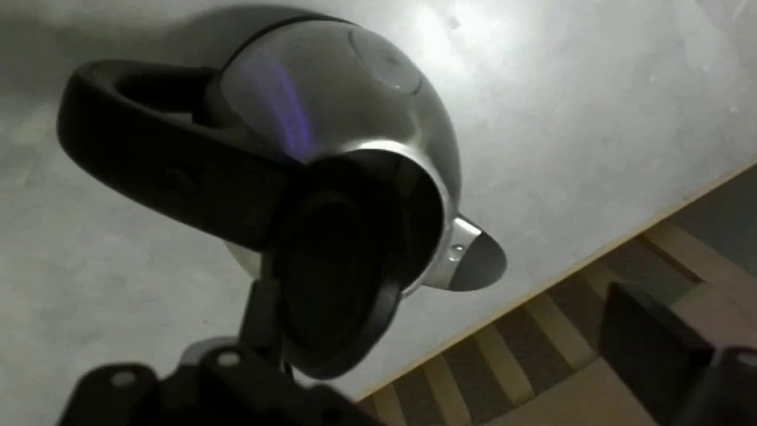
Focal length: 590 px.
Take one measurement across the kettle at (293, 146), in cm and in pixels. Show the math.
Physical size ≈ 18.2 cm
Edge pixels: (59, 114), (460, 169)
Size in the image = sqrt((460 - 59)^2 + (169 - 114)^2) = 405 px
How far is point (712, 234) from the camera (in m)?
0.517
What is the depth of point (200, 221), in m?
0.243
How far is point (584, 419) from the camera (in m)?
0.518
